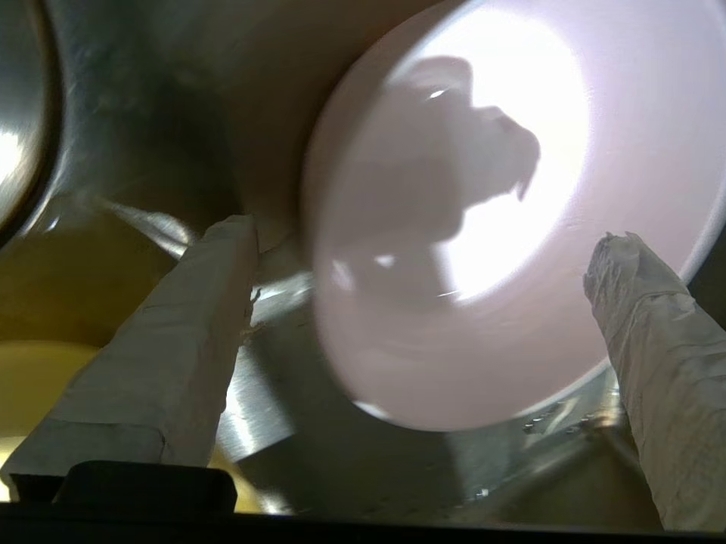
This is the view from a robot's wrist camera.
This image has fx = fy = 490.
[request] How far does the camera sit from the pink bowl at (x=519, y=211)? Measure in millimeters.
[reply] 187
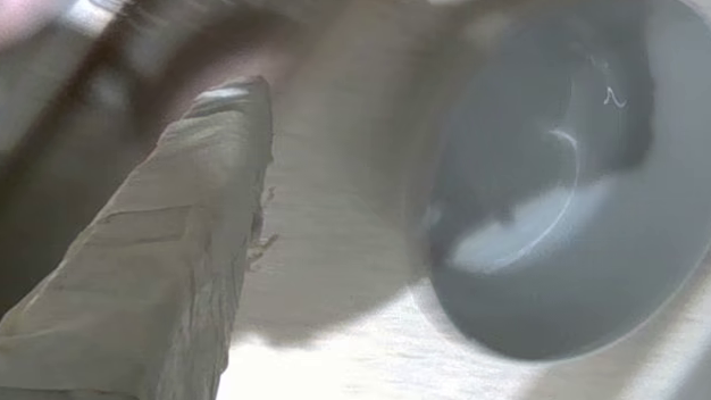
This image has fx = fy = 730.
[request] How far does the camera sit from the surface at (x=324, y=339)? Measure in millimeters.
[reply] 269
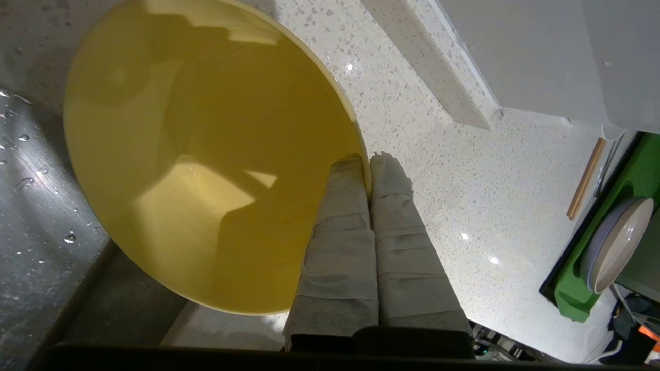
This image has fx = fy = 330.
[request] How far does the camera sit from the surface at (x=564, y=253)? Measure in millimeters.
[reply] 574
